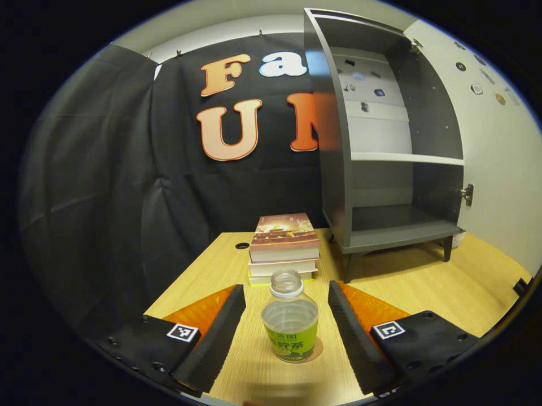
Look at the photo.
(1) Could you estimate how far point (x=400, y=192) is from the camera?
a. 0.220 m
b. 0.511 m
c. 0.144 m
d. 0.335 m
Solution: b
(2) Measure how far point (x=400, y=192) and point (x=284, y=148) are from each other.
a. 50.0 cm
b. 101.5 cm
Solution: a
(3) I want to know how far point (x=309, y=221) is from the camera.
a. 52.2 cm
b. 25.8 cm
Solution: a
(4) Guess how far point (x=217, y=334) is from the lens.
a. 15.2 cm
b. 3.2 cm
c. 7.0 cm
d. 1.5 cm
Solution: c
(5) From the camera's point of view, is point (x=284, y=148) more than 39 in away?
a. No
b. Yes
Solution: a
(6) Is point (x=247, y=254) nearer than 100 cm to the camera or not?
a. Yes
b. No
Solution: a
